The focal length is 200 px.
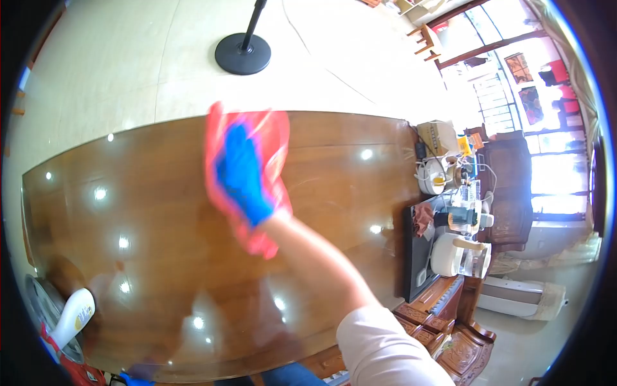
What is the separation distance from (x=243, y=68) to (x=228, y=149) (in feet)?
2.564

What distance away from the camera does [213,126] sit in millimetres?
336

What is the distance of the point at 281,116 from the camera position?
16.02 inches

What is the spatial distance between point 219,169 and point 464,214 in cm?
81.4

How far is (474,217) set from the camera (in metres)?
0.518

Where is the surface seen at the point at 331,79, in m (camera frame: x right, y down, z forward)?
(0.125, -0.498, 0.798)

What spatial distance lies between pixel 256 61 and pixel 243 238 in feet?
3.131

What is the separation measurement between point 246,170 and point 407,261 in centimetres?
56.3

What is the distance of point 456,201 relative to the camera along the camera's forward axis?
0.725 meters

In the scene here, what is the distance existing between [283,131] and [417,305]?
58.57 inches

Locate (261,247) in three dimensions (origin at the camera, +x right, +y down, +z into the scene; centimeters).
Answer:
(-8.8, 12.0, 38.6)

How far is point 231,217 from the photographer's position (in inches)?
13.85

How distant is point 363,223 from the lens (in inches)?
20.50

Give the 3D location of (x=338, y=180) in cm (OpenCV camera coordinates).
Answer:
(8.2, -2.0, 46.8)

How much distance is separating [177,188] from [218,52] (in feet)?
2.954

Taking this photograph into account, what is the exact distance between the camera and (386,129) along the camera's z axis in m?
0.561

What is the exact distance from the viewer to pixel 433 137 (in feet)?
1.904

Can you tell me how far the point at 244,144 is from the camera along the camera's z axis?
14.67 inches
